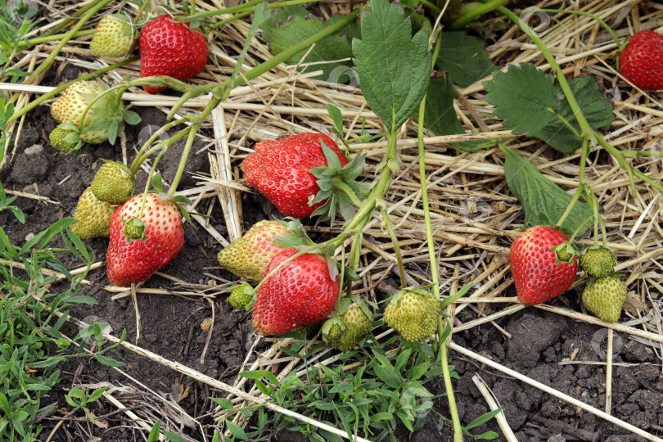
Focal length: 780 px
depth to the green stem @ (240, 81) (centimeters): 29.8
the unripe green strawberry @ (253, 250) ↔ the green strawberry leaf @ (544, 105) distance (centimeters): 13.1
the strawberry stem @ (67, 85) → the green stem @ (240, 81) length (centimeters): 7.3
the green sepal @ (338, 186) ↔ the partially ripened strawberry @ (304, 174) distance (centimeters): 1.3
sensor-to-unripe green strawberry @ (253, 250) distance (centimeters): 27.8
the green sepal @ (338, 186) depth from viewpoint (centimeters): 27.7
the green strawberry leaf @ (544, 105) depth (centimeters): 31.3
